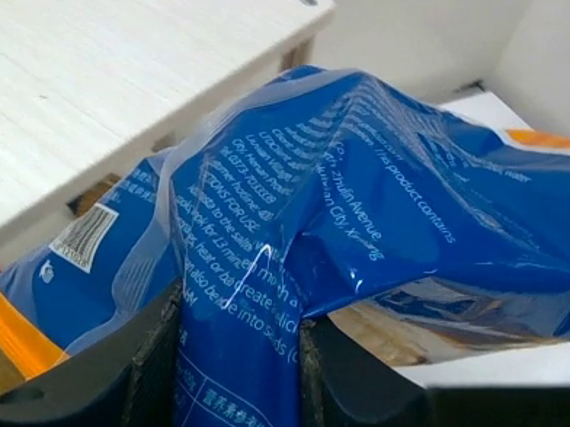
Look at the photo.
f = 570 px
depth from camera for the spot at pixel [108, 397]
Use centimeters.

7.1cm.

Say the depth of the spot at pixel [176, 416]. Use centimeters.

10.5cm.

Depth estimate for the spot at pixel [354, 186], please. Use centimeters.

12.4cm.

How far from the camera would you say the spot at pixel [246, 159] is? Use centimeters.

13.0cm.

